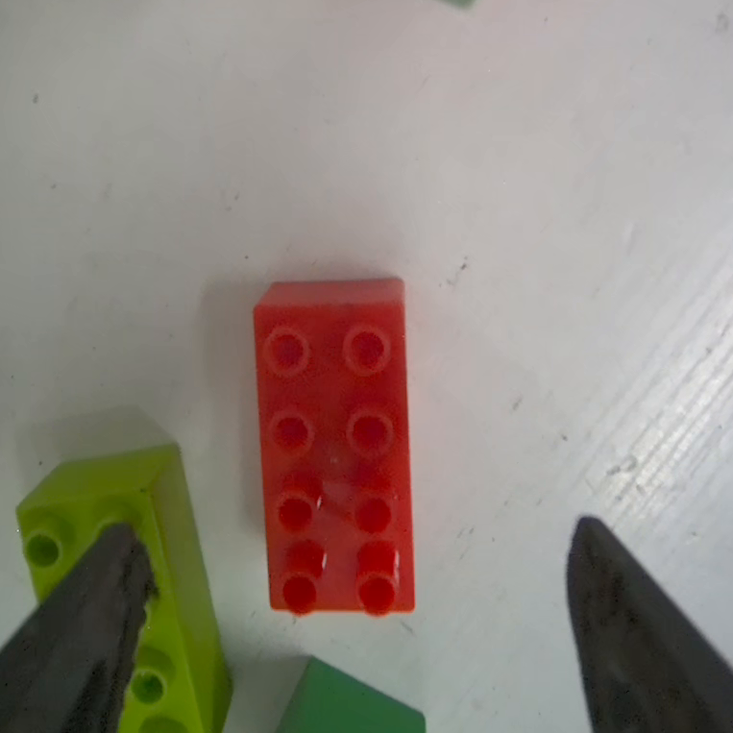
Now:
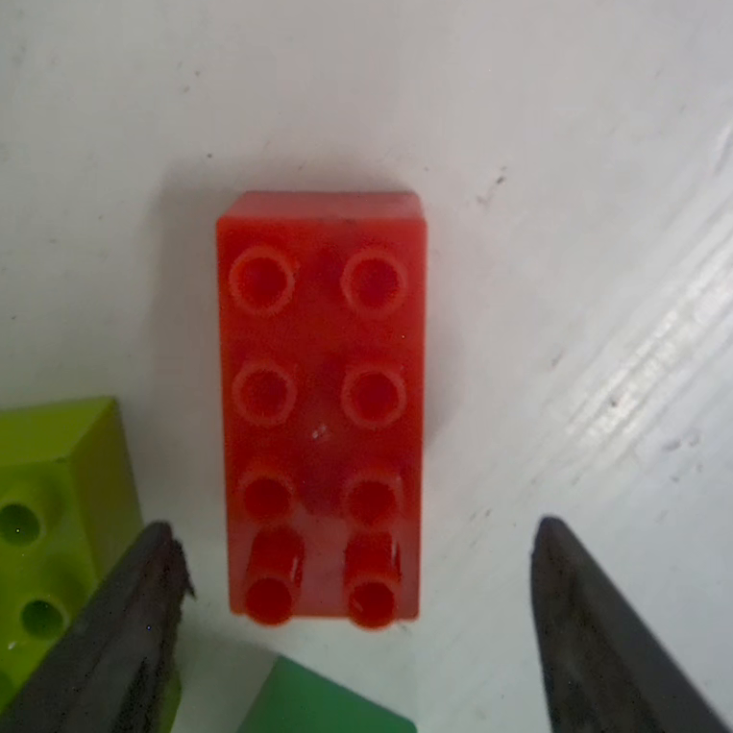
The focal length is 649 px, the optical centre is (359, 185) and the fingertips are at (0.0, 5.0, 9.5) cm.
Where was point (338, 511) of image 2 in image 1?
[349, 523]
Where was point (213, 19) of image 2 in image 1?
[247, 159]
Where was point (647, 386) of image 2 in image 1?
[590, 423]
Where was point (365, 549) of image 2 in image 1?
[370, 553]
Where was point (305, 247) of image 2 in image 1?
[316, 324]
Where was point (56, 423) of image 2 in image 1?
[136, 463]
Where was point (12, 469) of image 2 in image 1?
[107, 498]
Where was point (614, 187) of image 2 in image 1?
[552, 269]
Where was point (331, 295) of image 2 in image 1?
[336, 359]
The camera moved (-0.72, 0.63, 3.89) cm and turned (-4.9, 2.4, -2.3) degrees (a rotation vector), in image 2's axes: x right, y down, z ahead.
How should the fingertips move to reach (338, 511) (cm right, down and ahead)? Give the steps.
Match in image 1: (349, 523)
Lens distortion: small, but non-square pixels can throw off triangulation
Depth by eye: about 10.3 cm
Right of the camera: about -0.3 cm
Down from the camera: about 4.9 cm
From the fingertips = (right, down, depth) - fingertips = (-0.3, 4.9, 10.3) - (0.0, 5.0, 9.5) = (-0.3, -0.1, 0.8) cm
Between the fingers? maybe
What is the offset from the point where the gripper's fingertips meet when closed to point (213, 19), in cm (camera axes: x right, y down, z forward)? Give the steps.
Match in image 1: (247, 159)
Lens distortion: small, but non-square pixels can throw off triangulation
Depth by eye: about 10.9 cm
Right of the camera: about -2.5 cm
Down from the camera: about -2.6 cm
From the fingertips = (right, down, depth) - fingertips = (-2.5, -2.6, 10.9) - (0.0, 5.0, 9.5) = (-2.5, -7.6, 1.4) cm
Between the fingers? no
